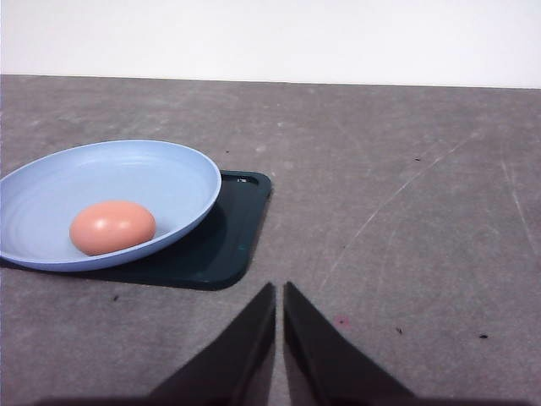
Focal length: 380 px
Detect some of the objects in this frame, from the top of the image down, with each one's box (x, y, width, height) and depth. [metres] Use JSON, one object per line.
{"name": "light blue plate", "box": [0, 140, 221, 132], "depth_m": 0.381}
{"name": "black tray", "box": [62, 171, 209, 119], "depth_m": 0.304}

